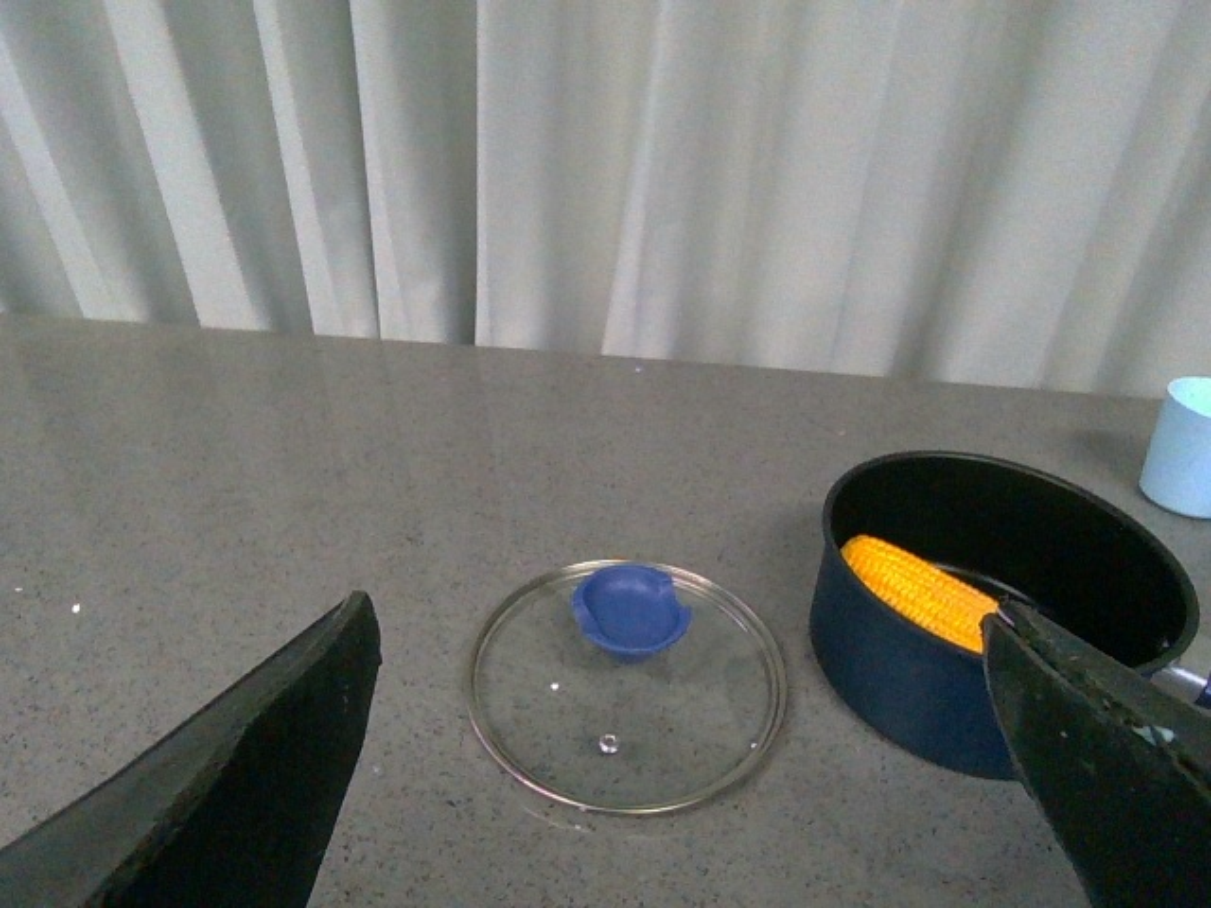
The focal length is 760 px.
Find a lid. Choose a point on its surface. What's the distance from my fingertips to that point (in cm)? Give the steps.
Where the fingertips would meet: at (669, 624), depth ≈ 10.2 cm
Lid: at (608, 723), depth ≈ 37.7 cm
Forward = object depth − fingertip depth = 37.7 − 10.2 = 27.5 cm
Right of the fingertips ≈ -0.6 cm
Down from the fingertips ≈ 10.8 cm
Straight-line distance = √(forward² + right² + down²) = √(27.5² + (-0.6)² + 10.8²) = 29.6 cm
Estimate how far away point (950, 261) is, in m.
0.678
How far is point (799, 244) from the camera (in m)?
0.666
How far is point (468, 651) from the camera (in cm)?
41.4
